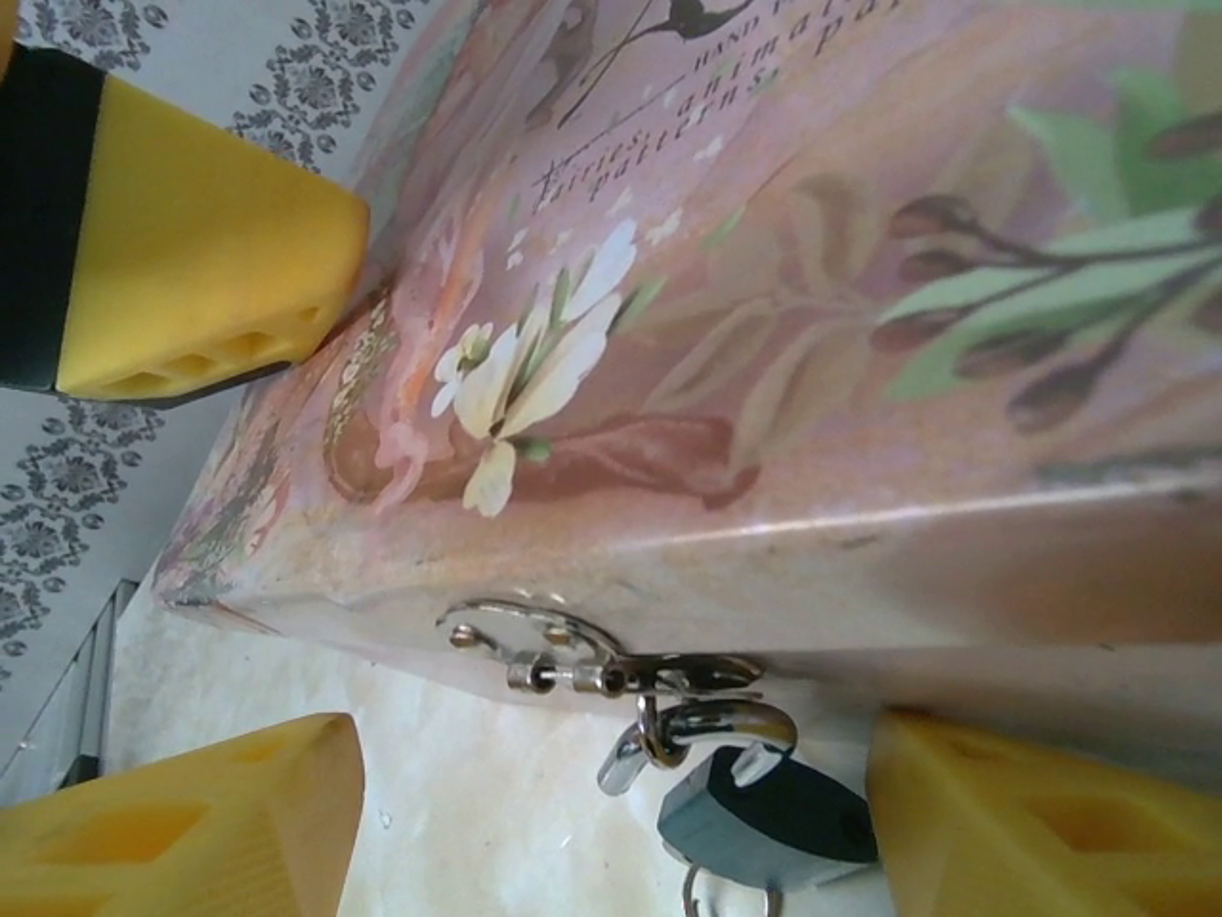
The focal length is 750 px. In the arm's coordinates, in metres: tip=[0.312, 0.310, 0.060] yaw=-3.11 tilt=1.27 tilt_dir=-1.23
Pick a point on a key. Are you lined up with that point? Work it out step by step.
Key: at (787, 831)
Going straight down, the gripper lands at: (677, 772)
Gap right in the image: about 0.008 m
Gap up in the image: about -0.007 m
Image right, in the arm's axes = (cos(yaw), sin(yaw)) = (cos(-3.11), sin(-3.11)) = (-1.000, -0.032)
Image up, in the arm's axes = (-sin(yaw), cos(yaw)) = (0.032, -1.000)
Move = gap right * image right + gap up * image up = 0.008 * (-1.000, -0.032) + (-0.007) * (0.032, -1.000) = (-0.008, 0.007) m
Target = tip + move = (0.312, 0.310) + (-0.008, 0.007) = (0.304, 0.317) m
Length of the move = sqrt((-0.008)^2 + 0.007^2) = 0.011 m
Lined up (within 0.02 m)? 0.011 < 0.02, so yes
